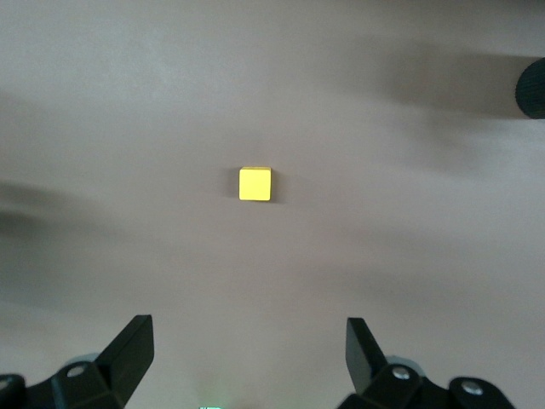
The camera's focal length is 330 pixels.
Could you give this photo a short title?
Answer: Gripper above a tabletop
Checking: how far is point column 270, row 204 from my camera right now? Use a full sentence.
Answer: The camera depth at point column 270, row 204 is 58.9 cm.
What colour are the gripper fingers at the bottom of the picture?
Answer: The gripper fingers are black.
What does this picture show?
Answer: A small yellow block sits on a plain grey surface, with two black gripper fingers at the bottom and part of a dark round object at the right edge.
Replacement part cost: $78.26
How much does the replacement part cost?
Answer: The replacement part costs $78.26.
